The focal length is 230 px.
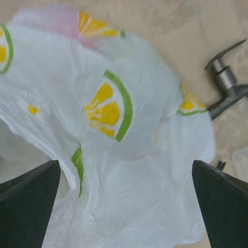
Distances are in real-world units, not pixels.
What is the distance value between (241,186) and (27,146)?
27.8 cm

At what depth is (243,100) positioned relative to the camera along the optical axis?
325mm

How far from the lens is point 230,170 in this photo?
329 millimetres

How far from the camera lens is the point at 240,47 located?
321 mm

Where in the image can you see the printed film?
(112, 155)

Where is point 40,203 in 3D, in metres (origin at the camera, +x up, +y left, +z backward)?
(-0.040, 0.041, -0.111)

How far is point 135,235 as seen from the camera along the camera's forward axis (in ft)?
0.929

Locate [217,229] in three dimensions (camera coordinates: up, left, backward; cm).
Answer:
(-5.2, -4.6, -10.8)

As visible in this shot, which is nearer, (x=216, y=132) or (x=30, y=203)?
(x=30, y=203)

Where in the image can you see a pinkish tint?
(55,21)

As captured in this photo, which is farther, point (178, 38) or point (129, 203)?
point (178, 38)

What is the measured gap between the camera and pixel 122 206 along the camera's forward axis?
0.276 m

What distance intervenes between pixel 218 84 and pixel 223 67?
23mm

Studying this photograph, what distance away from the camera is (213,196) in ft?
0.370

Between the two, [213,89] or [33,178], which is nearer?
[33,178]

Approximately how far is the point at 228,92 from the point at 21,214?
29.2 cm

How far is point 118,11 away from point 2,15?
15.5 cm

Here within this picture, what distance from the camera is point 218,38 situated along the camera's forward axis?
318 mm

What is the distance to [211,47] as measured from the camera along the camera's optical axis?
318mm

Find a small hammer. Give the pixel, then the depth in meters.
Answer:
[228, 85], 0.297 meters
